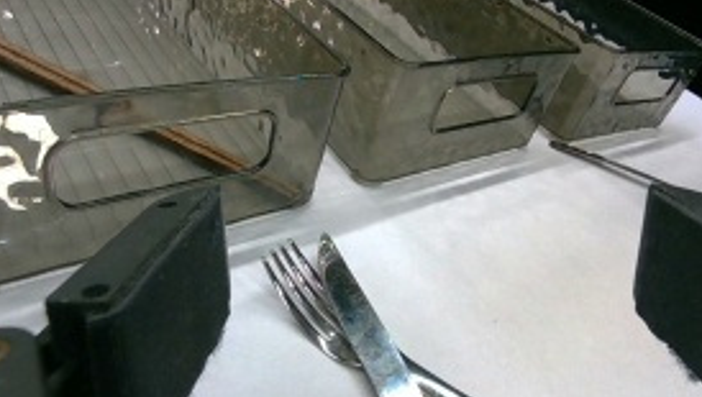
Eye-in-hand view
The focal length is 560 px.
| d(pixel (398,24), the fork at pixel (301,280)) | 0.313 meters. |
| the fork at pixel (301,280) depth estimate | 0.243 meters. |
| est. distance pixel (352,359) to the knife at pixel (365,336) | 0.010 meters. |
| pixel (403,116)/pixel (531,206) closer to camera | Pixel (403,116). |
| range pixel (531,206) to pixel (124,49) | 0.269 meters. |
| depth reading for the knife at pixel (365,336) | 0.220 meters. |
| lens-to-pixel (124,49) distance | 0.351 meters. |
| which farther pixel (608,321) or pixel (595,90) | Pixel (595,90). |
